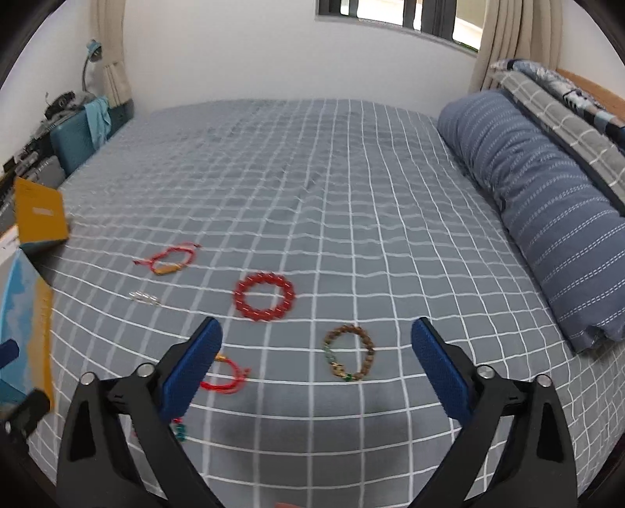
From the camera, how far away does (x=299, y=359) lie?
232 mm

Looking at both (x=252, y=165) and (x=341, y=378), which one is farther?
(x=252, y=165)

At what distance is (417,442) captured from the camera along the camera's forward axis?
0.17 metres

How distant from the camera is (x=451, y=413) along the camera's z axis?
62 mm

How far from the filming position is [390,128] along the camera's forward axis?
727 millimetres

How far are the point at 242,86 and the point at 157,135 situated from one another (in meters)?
0.41

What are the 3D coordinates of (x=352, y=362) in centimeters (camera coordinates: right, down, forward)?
(3.4, 11.3, 23.3)

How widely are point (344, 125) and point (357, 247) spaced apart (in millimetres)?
551

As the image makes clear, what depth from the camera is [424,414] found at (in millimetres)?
190

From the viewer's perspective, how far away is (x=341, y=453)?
0.17m

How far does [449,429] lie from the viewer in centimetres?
17.4

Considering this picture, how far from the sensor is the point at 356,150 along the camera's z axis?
64.4 centimetres

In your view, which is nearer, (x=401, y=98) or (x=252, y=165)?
(x=252, y=165)

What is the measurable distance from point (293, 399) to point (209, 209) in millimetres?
361

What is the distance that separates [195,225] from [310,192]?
0.762 feet

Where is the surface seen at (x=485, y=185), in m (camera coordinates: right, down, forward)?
(0.450, -0.188, 0.520)

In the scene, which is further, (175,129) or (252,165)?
(175,129)
